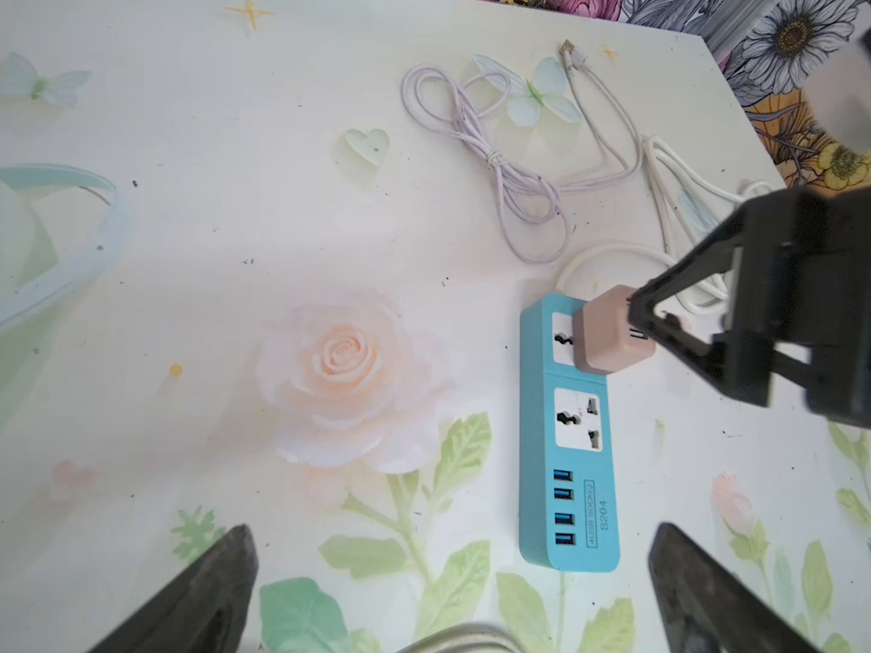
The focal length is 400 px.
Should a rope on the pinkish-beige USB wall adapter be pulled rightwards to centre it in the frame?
No
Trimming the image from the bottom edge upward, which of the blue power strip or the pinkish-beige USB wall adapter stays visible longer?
The pinkish-beige USB wall adapter
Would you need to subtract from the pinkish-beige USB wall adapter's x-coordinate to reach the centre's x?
Yes
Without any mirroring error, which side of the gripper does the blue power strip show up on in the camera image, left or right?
Right
